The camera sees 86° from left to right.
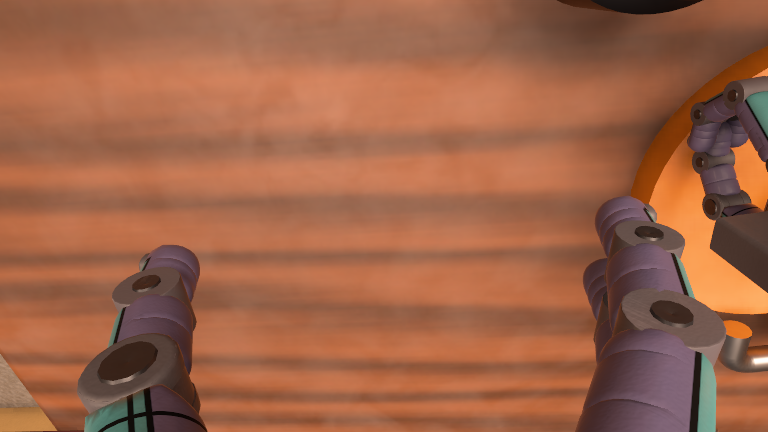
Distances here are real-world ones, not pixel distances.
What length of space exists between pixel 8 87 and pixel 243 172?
13.6 cm

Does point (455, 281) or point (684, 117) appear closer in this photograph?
point (684, 117)

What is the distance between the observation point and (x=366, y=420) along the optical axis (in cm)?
36.8

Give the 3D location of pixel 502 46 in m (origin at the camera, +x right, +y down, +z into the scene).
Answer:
(0.061, -0.088, 0.215)

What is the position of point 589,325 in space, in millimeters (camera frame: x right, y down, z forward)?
(151, 81, 305)

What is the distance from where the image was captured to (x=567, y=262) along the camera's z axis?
10.97 inches

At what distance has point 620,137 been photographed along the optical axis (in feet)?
0.774

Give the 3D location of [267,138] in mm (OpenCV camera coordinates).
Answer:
(-69, -46, 244)

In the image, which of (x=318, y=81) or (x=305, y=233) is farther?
(x=305, y=233)

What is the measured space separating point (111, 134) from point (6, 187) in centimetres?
8.8

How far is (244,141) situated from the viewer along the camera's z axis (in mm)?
245

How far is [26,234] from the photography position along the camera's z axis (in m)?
0.283

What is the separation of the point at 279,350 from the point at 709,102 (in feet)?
1.024

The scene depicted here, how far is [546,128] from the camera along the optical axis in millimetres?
235

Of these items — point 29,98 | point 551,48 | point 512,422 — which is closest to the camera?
point 551,48

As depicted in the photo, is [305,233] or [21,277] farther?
[21,277]

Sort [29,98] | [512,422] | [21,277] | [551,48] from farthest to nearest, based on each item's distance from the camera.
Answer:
1. [512,422]
2. [21,277]
3. [29,98]
4. [551,48]

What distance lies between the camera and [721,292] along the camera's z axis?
0.258 m

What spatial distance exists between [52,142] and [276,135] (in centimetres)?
13.7

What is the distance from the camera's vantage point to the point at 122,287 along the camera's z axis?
0.080 m

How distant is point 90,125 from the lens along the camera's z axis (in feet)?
0.800

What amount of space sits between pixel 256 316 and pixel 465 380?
0.175 metres

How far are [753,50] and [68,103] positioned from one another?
14.61 inches
